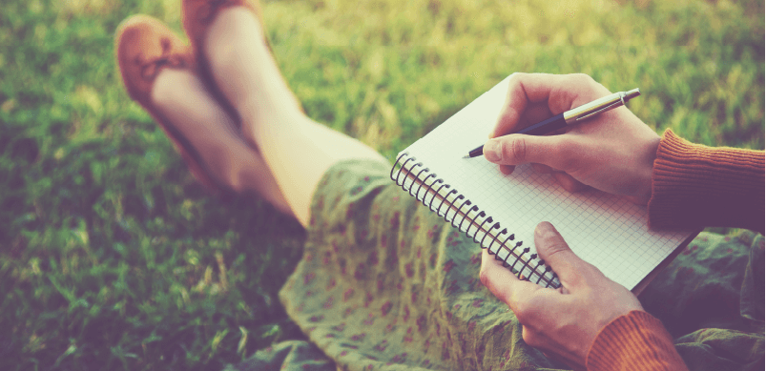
Tell me how far it is between the spiral notebook @ [528, 204] and the pen @ [571, 116]. I need it in mm. Roughly is fine. Number only.
=> 70
How far into the scene is the pen @ [571, 116], counting from the camera, in mm? Roughly is fine. Number only.
=> 426
Could you estimate how far the spiral notebook @ [528, 204] is from the camera, in mm? Roughly is fine. Number only.
=> 431
Depth of the spot at pixel [497, 219] from the viewer, in mm? Roughly is fine. Number only.
=> 420
i need the depth for the spot at pixel [621, 210]
I need it in mm. Roughly is fine. Number only.
=> 434
